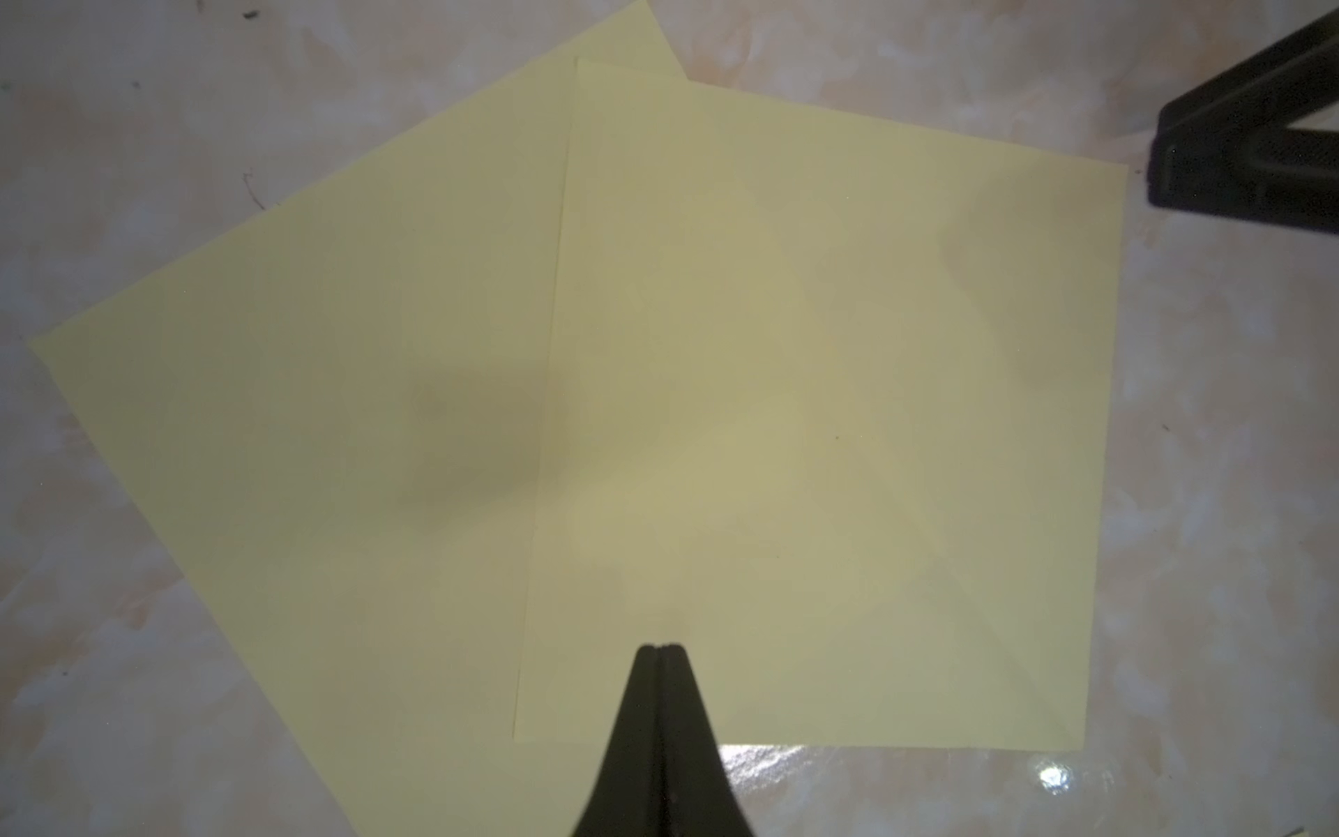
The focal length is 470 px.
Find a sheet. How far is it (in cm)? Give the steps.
Location: (858, 640)
Endpoints: (548, 401), (1102, 453)
Size in the image = sqrt((1102 - 548)^2 + (453 - 401)^2) = 556 px
Real size ≈ 19.5 cm
Depth = focal length * real size / size in the image = 470 * 19.5 / 556 = 16.5 cm
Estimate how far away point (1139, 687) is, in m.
0.17
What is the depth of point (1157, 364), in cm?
17.2
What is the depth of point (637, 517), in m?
0.15
